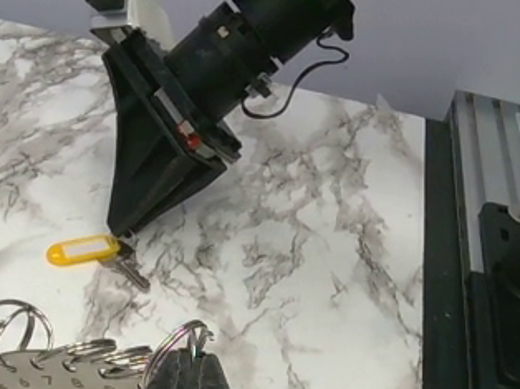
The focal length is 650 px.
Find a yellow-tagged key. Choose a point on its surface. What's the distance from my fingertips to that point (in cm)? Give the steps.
Where the fingertips would meet: at (193, 367), depth ~ 14.9 cm
Yellow-tagged key: at (90, 249), depth ~ 44.8 cm
Forward = object depth - fingertip depth = 44.8 - 14.9 = 29.9 cm
Right of the fingertips ~ -8.4 cm
Down from the fingertips ~ -4.4 cm
Distance = sqrt(forward**2 + right**2 + down**2) = sqrt(29.9**2 + (-8.4)**2 + (-4.4)**2) = 31.4 cm
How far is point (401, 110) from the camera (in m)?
0.72
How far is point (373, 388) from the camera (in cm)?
39.2
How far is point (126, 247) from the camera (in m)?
0.46
